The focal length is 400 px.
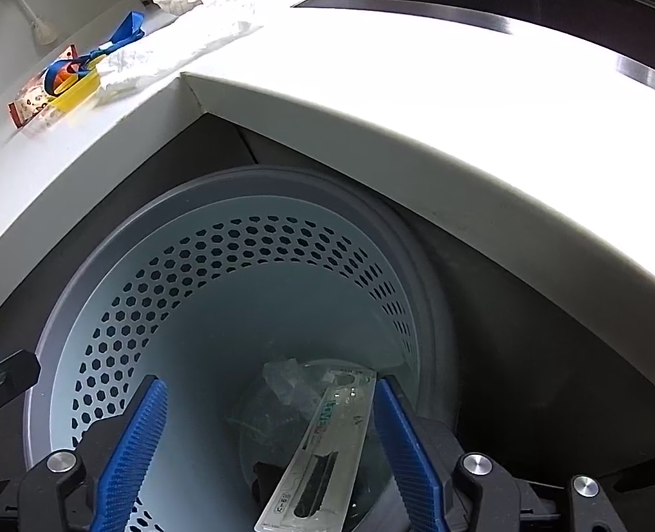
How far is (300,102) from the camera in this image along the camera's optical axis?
0.16 m

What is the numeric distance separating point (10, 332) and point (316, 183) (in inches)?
9.84

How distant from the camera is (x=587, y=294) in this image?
98mm

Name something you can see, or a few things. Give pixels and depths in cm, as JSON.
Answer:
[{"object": "long packet", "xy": [320, 471], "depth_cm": 26.7}]

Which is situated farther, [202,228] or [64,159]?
[202,228]

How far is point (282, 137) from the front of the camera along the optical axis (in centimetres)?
19.7

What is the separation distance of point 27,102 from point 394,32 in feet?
1.43

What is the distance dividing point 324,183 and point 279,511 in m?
0.21

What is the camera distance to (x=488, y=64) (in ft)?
0.45

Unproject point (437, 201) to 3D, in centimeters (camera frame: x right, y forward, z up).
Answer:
(3.9, 13.4, 2.3)

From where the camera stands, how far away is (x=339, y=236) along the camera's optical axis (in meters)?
0.24

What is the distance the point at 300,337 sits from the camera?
0.37m

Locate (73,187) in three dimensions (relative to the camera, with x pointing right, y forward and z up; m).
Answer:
(-0.163, 0.217, 0.055)

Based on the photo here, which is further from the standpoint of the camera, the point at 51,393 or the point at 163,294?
the point at 163,294

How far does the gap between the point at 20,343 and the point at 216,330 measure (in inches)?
6.93

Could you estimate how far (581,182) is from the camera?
0.09 meters

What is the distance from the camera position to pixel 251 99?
18.7 centimetres

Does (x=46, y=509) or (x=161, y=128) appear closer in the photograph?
(x=46, y=509)
